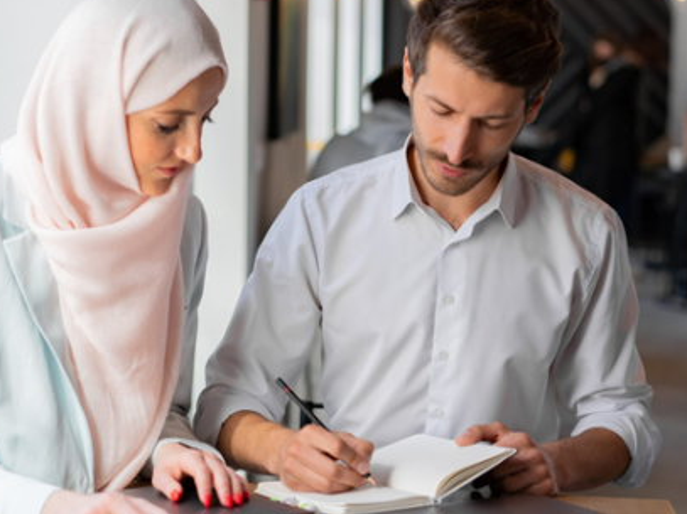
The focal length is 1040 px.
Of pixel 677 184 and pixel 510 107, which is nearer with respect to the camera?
pixel 510 107

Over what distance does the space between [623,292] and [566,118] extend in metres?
10.3

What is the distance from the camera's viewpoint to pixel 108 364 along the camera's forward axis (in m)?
1.40

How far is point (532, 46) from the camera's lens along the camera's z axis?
1.63 metres

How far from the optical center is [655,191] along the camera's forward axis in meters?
10.6

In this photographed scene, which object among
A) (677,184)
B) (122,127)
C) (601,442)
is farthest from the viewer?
(677,184)

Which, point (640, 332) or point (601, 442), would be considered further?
point (640, 332)

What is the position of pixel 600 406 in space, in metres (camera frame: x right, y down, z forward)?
(0.43, 0.25, 1.75)

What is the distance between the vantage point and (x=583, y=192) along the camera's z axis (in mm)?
1842

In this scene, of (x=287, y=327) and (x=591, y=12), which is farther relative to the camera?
(x=591, y=12)

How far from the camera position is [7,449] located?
1.33m

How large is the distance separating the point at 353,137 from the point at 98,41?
245cm

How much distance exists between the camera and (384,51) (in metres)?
11.7

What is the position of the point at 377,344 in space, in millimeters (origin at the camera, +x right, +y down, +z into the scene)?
(56, 147, 1749)

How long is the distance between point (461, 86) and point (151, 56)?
0.51m

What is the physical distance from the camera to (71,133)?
4.43ft

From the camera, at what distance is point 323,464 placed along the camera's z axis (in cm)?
130

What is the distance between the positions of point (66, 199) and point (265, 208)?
299cm

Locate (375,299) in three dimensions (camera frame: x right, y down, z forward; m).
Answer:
(0.05, 0.07, 1.75)

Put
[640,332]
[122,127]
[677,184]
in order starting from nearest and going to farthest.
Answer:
[122,127], [640,332], [677,184]

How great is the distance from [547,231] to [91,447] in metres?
0.84

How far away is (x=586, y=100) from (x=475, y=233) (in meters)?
8.21

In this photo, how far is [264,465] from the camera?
1.48 meters
